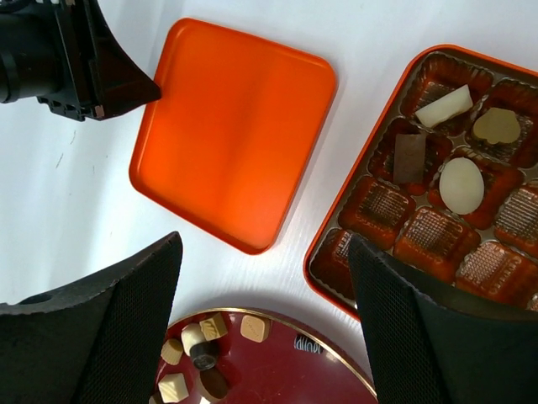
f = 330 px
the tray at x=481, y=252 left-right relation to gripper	right
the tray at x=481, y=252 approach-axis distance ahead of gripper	4.2 centimetres
